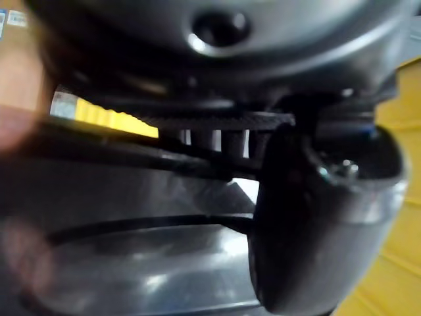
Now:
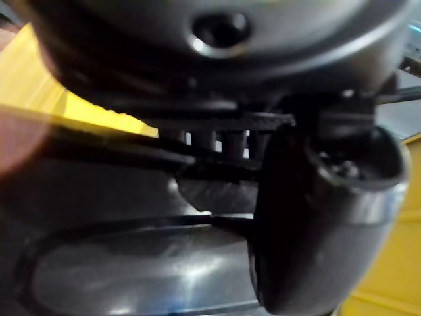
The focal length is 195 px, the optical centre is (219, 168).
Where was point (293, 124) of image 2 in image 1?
on the gripper
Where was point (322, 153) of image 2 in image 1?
on the gripper
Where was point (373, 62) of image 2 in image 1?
on the gripper
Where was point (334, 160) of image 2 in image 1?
on the gripper
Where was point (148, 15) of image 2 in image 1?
on the gripper
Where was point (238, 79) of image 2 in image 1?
on the gripper
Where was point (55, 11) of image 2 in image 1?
on the gripper
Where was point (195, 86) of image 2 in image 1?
on the gripper
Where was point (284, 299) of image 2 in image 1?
on the gripper
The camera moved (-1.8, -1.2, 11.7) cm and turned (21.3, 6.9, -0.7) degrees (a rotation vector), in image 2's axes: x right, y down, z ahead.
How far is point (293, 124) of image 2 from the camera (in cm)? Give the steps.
Same point in image 1: it moves with the camera, so can't triangulate
Depth ≈ 5.7 cm
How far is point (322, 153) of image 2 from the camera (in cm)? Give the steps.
Same point in image 1: it moves with the camera, so can't triangulate
Depth ≈ 5.0 cm
